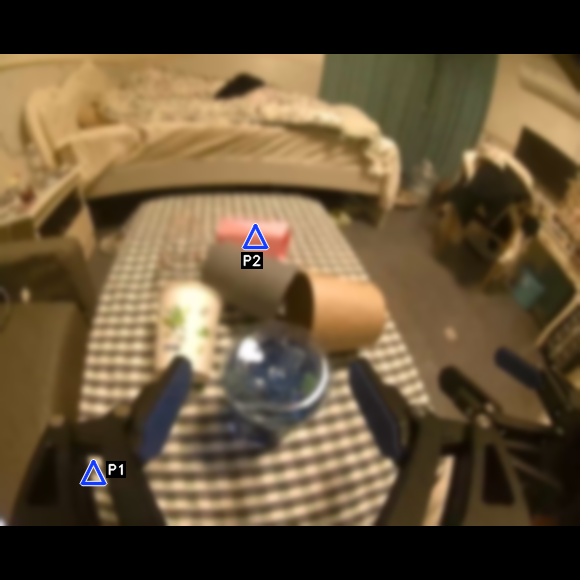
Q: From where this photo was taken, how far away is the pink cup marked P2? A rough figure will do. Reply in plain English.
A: Its depth is about 321 mm.
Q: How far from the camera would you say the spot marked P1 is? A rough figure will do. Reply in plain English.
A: It's 126 mm away.
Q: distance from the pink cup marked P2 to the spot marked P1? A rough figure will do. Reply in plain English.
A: It's about 338 mm.
